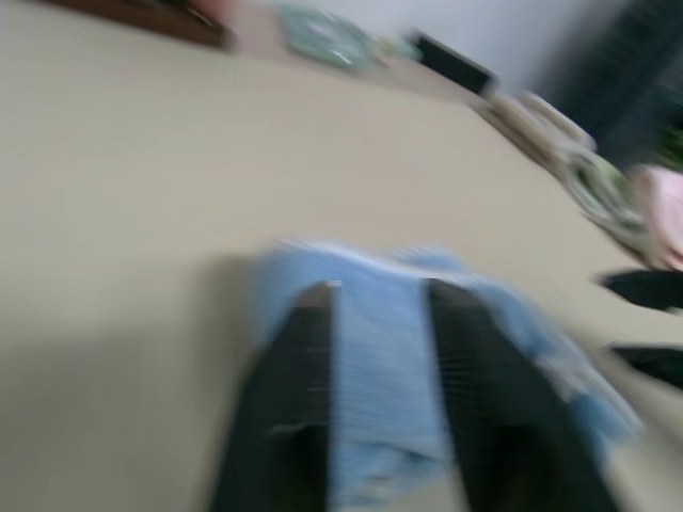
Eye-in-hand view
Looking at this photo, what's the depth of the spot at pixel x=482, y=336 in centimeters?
7.4

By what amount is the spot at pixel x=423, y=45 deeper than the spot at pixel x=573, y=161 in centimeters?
15.4

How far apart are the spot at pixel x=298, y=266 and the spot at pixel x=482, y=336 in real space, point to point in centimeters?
11.6

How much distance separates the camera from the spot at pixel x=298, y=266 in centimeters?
18.1

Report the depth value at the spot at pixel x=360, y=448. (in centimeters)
13.8

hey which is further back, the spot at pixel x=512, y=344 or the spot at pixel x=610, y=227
spot at pixel x=610, y=227

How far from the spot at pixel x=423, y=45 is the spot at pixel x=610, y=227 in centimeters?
45.8

